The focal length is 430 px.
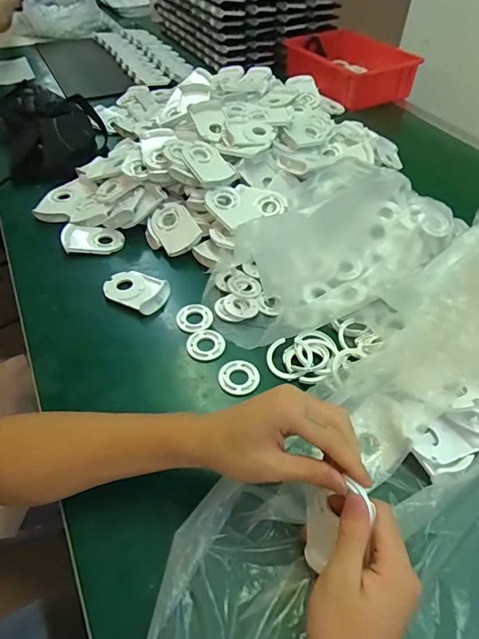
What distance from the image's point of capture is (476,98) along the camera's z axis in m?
1.503

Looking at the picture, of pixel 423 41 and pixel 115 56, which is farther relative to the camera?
pixel 423 41

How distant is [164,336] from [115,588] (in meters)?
0.264

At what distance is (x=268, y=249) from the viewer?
0.579 meters

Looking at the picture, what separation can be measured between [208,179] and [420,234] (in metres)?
0.303

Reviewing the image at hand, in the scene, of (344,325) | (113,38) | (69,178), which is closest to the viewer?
(344,325)

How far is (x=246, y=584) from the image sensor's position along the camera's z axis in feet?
1.102

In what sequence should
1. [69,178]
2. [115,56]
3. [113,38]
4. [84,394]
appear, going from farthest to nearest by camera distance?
1. [113,38]
2. [115,56]
3. [69,178]
4. [84,394]

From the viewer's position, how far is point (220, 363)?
483 mm

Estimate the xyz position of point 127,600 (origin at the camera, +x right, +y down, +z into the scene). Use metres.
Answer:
(-0.088, 0.219, 0.334)

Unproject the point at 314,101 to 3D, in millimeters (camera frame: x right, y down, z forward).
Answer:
(148, -433, 847)

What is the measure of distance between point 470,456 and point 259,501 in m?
0.204

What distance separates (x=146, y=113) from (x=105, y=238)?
0.417 metres

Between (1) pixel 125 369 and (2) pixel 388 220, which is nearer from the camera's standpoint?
(1) pixel 125 369

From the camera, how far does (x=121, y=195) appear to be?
2.195 ft

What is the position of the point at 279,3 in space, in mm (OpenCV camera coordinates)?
(103, -816, 1104)

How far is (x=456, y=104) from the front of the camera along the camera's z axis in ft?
5.042

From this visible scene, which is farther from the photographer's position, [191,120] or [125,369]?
[191,120]

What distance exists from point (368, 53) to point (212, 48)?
424 millimetres

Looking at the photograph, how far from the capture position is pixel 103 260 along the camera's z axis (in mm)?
617

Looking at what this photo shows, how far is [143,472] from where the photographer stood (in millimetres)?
352

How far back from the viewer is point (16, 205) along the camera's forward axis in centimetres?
71.1

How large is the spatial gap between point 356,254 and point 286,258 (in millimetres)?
103
